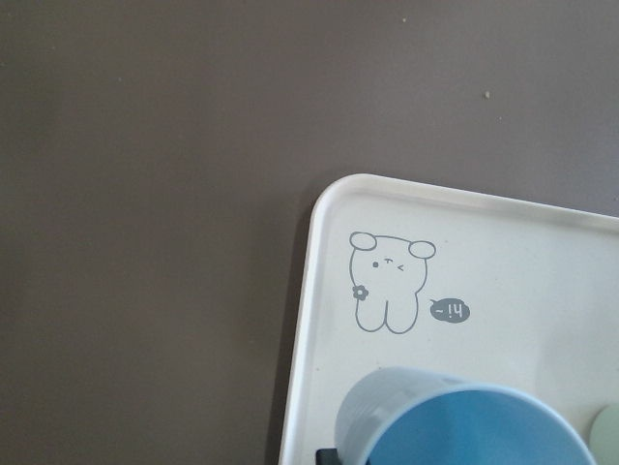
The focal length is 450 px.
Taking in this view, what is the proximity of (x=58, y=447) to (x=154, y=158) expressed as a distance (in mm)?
171

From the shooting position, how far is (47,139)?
26.1 centimetres

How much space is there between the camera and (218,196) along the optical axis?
0.913 ft

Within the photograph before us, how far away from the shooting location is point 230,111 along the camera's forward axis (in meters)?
0.28

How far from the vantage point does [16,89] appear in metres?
0.26

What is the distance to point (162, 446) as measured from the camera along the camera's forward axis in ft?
0.84

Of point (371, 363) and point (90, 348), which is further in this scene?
point (371, 363)

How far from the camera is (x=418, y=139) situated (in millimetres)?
309

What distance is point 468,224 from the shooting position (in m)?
0.31

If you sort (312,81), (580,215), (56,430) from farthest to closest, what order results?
1. (580,215)
2. (312,81)
3. (56,430)

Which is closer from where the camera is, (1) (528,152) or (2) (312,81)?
(2) (312,81)

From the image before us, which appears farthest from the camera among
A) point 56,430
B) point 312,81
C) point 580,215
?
point 580,215

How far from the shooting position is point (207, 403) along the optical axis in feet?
0.87

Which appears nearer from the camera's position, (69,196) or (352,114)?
(69,196)

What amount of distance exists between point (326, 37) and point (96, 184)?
0.18m

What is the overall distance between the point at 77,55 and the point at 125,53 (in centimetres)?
2.7

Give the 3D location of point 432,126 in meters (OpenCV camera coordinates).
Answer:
(0.085, -0.075, 0.313)

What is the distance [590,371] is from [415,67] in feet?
0.81

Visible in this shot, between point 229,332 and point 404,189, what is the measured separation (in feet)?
0.47

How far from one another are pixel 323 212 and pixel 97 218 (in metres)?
0.14

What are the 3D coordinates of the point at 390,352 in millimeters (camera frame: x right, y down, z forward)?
(51, 75, 288)

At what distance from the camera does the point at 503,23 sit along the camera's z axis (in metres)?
0.33

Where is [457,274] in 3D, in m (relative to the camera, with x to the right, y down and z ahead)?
(0.100, 0.027, 0.303)
